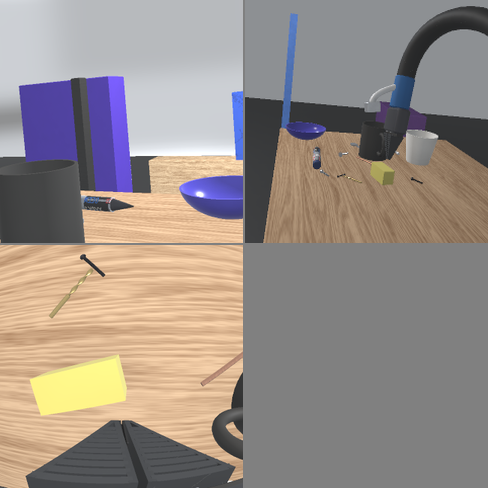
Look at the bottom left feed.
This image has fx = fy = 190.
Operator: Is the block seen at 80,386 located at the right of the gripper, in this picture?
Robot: no
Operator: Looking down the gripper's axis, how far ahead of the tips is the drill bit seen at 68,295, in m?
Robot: approx. 0.052 m
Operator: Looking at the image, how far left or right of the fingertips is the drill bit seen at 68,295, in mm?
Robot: 37 mm left
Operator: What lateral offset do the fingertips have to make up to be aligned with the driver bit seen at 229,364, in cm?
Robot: 9.0 cm right
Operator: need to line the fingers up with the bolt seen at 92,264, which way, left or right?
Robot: left
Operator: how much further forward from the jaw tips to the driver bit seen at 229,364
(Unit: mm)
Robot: approx. 24 mm
